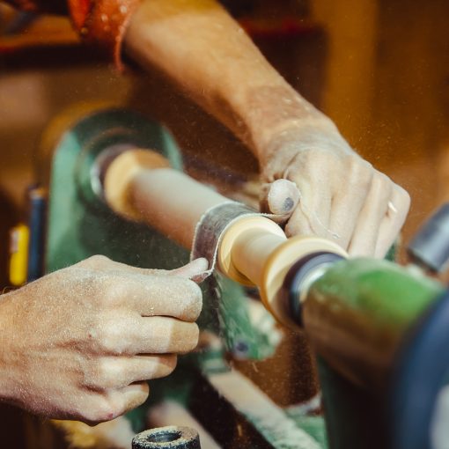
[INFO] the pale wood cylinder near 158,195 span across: 0.060 m
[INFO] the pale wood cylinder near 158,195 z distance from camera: 0.947 m
